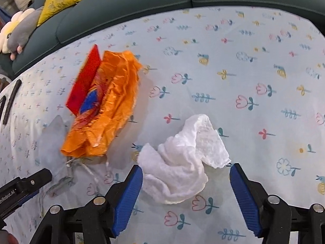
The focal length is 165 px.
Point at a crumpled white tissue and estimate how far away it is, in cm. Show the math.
Pixel: (185, 158)
Edge pixels: (166, 139), (199, 192)
Apparent span = sqrt((199 - 166)^2 + (192 - 139)^2) = 62 px
Physical span: about 5.2 cm
Depth = focal length * physical span / apparent span = 165 * 5.2 / 62 = 13.8 cm
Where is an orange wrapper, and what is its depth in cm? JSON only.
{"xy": [106, 108], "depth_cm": 16.6}
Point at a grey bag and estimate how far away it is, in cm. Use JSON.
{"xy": [50, 139], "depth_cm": 18.9}
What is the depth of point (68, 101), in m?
0.149
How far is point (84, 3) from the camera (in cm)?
54.6
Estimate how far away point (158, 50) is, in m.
0.214
